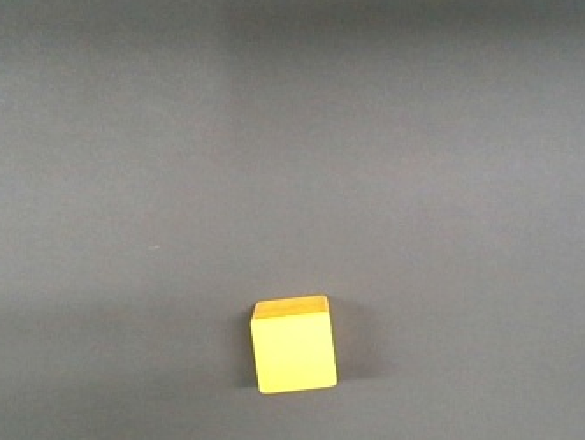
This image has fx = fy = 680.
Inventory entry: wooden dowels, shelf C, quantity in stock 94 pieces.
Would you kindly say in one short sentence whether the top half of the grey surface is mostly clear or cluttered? The top half of the surface is clear.
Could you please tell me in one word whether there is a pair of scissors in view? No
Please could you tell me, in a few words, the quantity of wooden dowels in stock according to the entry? 94 pieces
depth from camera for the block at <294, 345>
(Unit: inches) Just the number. 16.9
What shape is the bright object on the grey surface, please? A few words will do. Roughly a cube
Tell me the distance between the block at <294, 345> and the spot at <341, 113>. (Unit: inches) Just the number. 6.2
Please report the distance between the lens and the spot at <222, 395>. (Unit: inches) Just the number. 19.1
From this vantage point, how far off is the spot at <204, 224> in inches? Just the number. 18.6
